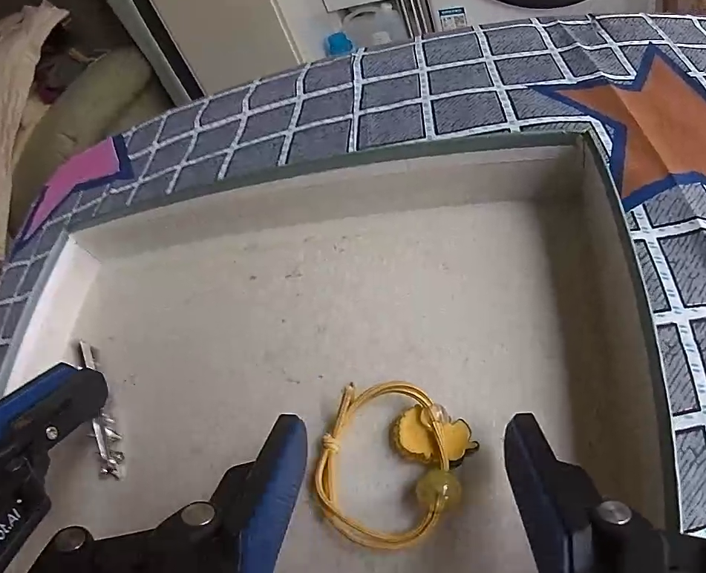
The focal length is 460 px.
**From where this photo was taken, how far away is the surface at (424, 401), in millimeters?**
141mm

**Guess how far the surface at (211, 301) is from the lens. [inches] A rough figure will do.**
8in

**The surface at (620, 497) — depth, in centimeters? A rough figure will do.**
11cm

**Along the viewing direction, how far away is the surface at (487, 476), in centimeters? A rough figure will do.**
13cm

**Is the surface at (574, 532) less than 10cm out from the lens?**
yes

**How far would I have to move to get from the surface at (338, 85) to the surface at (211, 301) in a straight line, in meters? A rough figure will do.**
0.17m

